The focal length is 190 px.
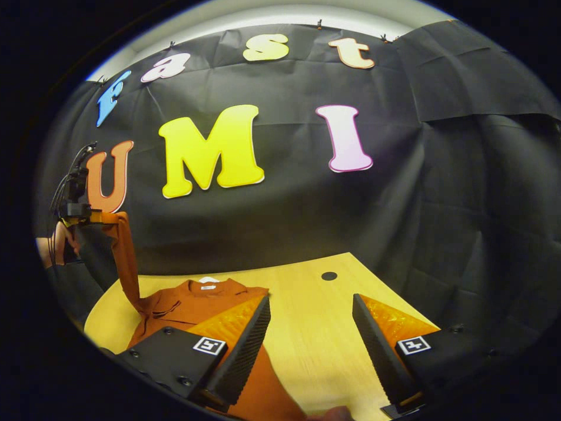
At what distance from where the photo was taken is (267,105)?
1.849ft

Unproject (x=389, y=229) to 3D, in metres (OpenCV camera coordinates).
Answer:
(0.466, 0.094, 0.702)

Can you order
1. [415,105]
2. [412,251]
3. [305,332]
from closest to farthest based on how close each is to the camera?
[305,332]
[415,105]
[412,251]

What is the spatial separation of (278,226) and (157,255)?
509mm

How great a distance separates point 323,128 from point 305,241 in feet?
1.53

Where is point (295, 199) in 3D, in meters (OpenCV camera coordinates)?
(0.050, -0.042, 0.618)

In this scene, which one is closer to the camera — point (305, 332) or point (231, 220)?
point (305, 332)

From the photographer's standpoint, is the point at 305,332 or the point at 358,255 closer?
the point at 305,332

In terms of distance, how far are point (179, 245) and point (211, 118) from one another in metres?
0.51

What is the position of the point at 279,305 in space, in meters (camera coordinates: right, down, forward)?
(-0.012, 0.288, 0.449)

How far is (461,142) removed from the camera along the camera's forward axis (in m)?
0.39

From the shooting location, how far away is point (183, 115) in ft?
1.74

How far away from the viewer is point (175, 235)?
593 millimetres

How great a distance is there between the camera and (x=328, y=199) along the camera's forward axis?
2.090ft

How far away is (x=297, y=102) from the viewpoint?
22.58 inches

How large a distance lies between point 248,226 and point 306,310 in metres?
0.35

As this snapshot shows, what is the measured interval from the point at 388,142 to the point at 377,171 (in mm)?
146

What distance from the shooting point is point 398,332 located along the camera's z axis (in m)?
0.07

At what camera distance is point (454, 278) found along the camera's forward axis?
47.2 centimetres

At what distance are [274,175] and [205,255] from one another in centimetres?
40.6

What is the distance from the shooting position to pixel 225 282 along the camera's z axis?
1.916 feet

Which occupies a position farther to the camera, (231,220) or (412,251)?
(412,251)

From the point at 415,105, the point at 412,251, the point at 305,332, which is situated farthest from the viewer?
the point at 412,251
